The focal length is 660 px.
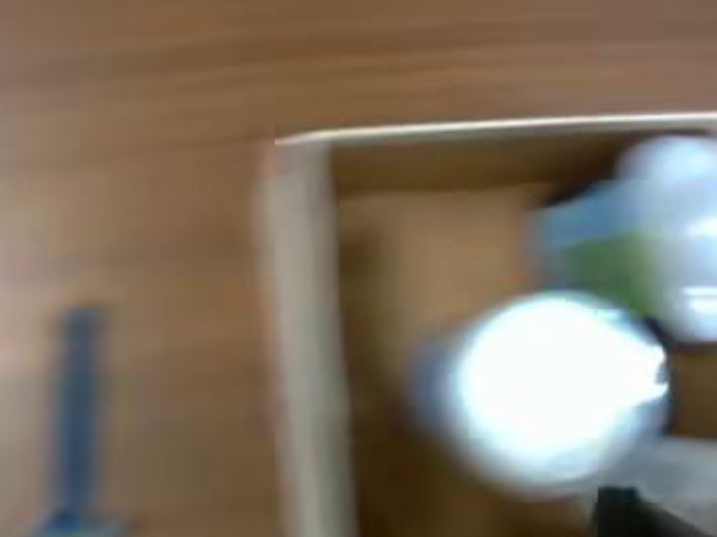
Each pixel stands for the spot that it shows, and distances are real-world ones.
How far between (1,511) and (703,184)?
33.3 cm

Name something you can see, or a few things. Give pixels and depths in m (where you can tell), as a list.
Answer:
- razor [75,424]: 0.302 m
- box wall [305,386]

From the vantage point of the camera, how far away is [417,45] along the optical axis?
14.31 inches

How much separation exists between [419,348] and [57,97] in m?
0.225

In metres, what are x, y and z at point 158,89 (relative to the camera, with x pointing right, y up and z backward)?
(-0.103, 0.092, -0.330)

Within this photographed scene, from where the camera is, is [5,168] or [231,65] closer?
[5,168]

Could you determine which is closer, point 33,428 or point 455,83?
point 33,428

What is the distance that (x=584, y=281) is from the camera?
315 millimetres

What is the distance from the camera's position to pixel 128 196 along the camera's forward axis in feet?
1.052

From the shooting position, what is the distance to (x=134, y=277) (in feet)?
1.039

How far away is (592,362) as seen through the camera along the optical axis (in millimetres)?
273

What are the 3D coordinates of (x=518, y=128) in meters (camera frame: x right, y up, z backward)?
(0.059, 0.053, -0.257)

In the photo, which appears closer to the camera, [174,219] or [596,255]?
[596,255]

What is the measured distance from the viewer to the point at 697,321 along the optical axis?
264mm

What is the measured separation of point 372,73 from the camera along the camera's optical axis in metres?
0.356

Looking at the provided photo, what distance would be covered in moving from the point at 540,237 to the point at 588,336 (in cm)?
9.2

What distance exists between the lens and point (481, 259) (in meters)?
0.357

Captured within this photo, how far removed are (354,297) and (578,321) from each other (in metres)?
0.112
